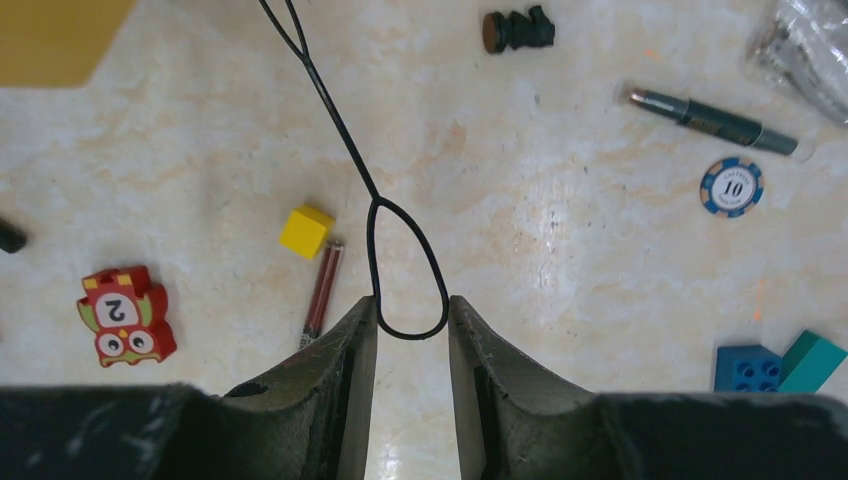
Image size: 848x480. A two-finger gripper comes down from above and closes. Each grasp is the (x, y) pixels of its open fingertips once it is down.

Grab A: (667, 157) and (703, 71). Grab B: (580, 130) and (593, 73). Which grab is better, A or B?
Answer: A

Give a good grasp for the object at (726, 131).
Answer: [[692, 150], [718, 92]]

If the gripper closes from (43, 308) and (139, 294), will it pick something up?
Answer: No

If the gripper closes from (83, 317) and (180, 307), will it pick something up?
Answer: Yes

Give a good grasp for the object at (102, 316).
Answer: [[115, 254], [136, 368]]

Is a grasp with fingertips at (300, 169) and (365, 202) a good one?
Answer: No

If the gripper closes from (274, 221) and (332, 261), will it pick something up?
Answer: Yes

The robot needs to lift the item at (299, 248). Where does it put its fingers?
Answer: [[279, 212], [342, 245]]

